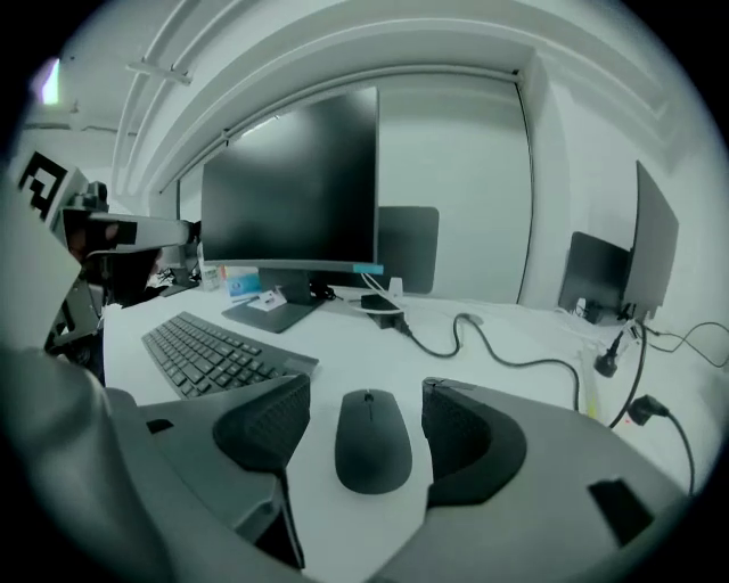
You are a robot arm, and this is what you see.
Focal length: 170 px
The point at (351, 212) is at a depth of 25 centimeters.
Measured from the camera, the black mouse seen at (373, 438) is 10 centimeters away.
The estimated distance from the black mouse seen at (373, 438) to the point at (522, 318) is 46 centimeters.
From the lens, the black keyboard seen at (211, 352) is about 20 centimeters away.
